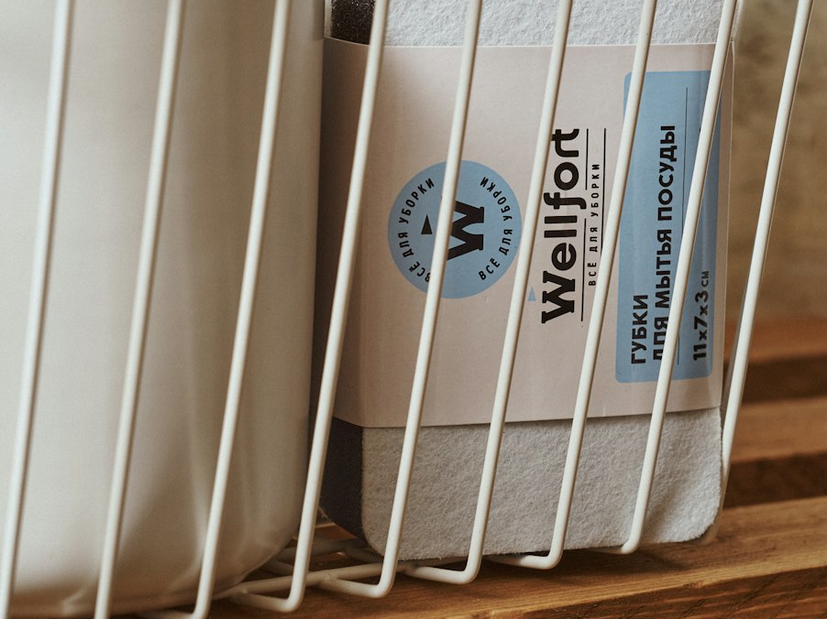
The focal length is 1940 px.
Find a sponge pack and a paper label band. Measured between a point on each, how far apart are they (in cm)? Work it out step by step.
Sponge pack: at (522, 441), depth ≈ 34.6 cm
Paper label band: at (503, 221), depth ≈ 34.0 cm
Gap across the image ≈ 4.0 cm
Depth gap = 34.6 − 34.0 = 0.6 cm
Distance = √(gap across the image² + depth gap²) = √(4.0² + 0.6²) = 4.0 cm
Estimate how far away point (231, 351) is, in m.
0.322
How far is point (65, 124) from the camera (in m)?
0.302
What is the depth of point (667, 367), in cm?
34.5
